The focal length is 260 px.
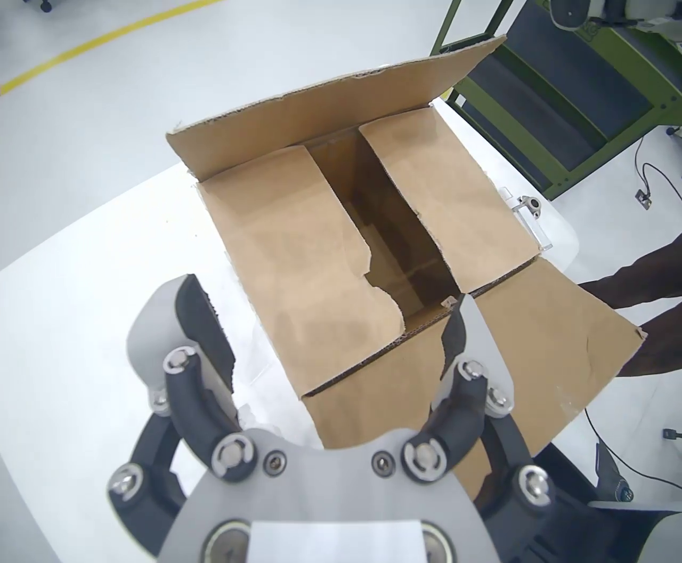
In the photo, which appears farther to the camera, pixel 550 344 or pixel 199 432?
pixel 550 344

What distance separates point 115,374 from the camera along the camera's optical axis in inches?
13.21

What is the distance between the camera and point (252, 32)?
1.485 metres

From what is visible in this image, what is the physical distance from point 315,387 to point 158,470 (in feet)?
0.491

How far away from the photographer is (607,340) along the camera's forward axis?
21.4 centimetres

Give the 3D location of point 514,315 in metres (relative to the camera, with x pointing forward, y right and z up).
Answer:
(0.242, 0.180, -0.030)

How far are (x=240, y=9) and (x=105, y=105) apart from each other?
3.711 ft

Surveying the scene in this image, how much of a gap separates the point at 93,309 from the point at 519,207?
2.385ft

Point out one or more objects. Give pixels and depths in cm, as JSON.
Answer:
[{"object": "box", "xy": [320, 255], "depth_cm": 24.6}]

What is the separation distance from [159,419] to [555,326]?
12.18 inches

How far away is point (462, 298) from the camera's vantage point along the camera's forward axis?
117 millimetres

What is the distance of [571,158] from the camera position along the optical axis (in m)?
0.842

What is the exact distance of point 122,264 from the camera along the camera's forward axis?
14.89 inches

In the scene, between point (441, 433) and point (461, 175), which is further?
point (461, 175)

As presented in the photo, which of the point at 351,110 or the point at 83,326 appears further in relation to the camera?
the point at 83,326

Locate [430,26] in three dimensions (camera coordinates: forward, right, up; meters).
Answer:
(1.722, 0.732, 1.894)

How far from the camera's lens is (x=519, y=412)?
20.1 centimetres

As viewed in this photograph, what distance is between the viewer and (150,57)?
4.375ft
